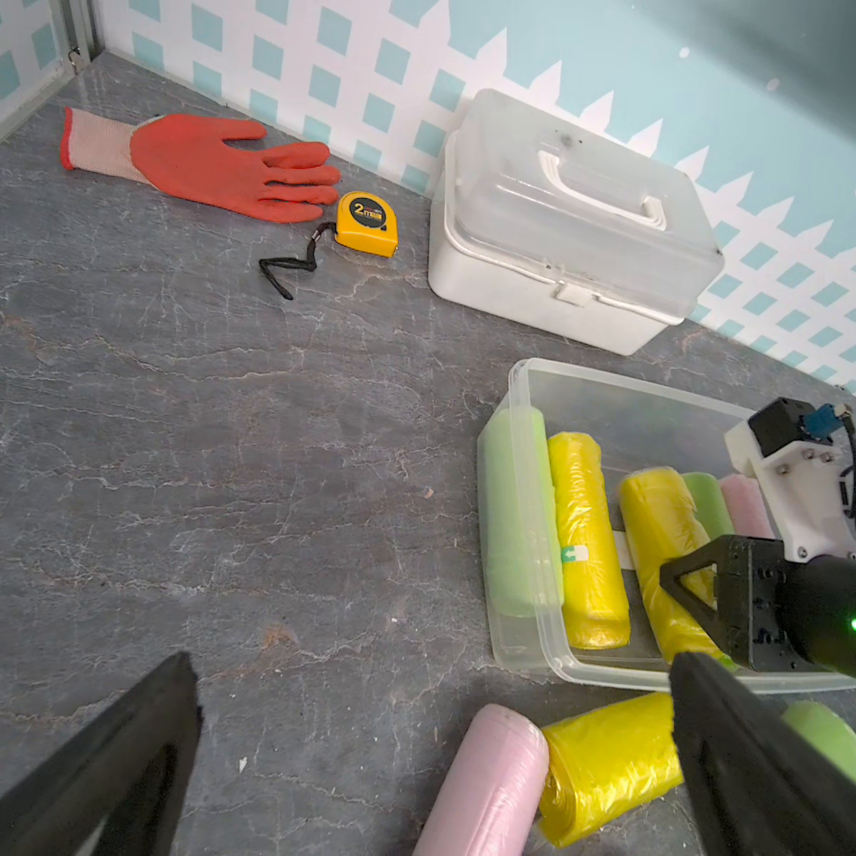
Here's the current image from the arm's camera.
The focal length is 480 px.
Up or down, going by the wrist camera, to point the end effector at the pink roll at <481, 815>?
Down

hmm, the storage box at <572, 233>... left of my hand or right?
Right

How far is it from the fingertips to the bright green roll at <505, 545> (cm)? Round it.
23 cm

to reach the pink roll at <481, 815> do the jaws go right?
Yes

